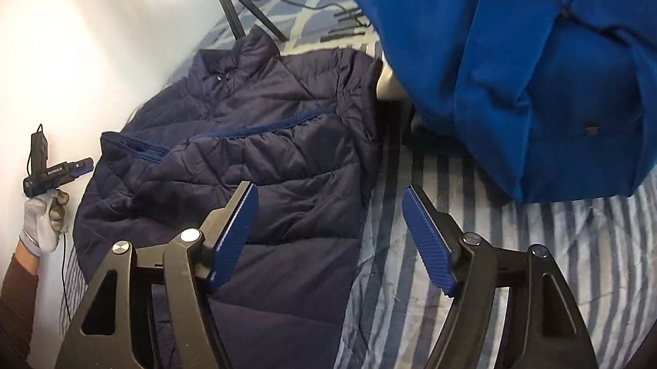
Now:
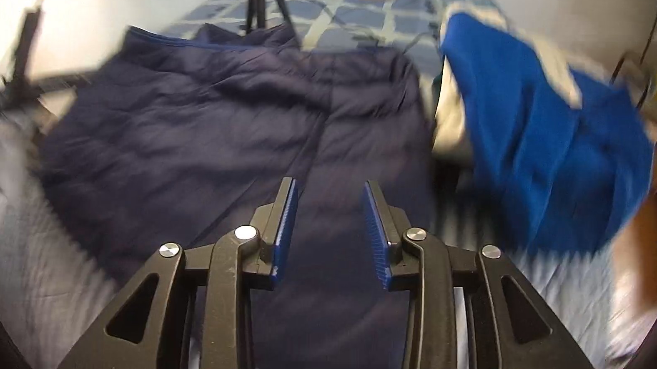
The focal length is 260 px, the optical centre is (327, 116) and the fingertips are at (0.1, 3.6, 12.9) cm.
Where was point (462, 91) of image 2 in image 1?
[377, 31]
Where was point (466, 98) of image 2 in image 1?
[379, 36]
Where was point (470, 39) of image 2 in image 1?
out of view
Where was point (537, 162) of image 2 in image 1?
[493, 79]
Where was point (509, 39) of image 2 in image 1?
out of view
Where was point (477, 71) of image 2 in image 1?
[388, 3]
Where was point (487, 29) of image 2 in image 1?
out of view
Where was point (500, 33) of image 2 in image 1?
out of view
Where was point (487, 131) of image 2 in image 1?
[408, 62]
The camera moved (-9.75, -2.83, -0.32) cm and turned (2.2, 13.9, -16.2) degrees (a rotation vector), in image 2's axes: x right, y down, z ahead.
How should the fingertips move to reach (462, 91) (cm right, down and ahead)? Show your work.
Match in image 1: (377, 31)
Lens distortion: too large to triangulate
Depth by eye ~ 17.7 cm
Right of the camera ~ 10.2 cm
Down from the camera ~ -1.9 cm
Offset = (right, down, depth) - fingertips = (10.2, -1.9, 17.7) - (0.1, 3.6, 12.9) = (10.1, -5.5, 4.8) cm
Would the fingertips close on that exact spot? no
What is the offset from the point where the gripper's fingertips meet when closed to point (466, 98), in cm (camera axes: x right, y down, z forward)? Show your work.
Match in image 1: (379, 36)
Lens distortion: too large to triangulate
Depth by eye ~ 17.5 cm
Right of the camera ~ 10.5 cm
Down from the camera ~ -1.4 cm
Offset = (right, down, depth) - fingertips = (10.5, -1.4, 17.5) - (0.1, 3.6, 12.9) = (10.4, -5.0, 4.6) cm
Would the fingertips close on that exact spot? no
